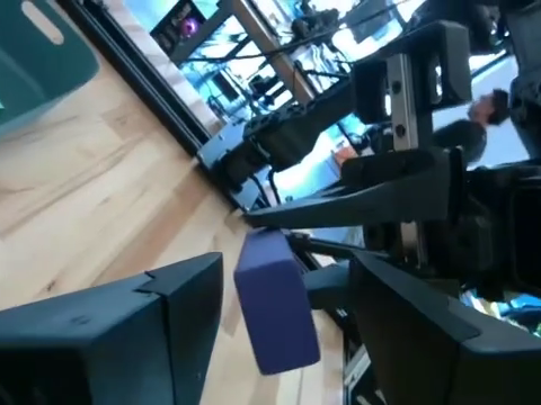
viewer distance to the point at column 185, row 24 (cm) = 237.6
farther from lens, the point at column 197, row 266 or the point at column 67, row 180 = point at column 67, row 180
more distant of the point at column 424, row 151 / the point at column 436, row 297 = point at column 424, row 151
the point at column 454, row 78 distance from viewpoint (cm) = 15.3
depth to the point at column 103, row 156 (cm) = 41.7
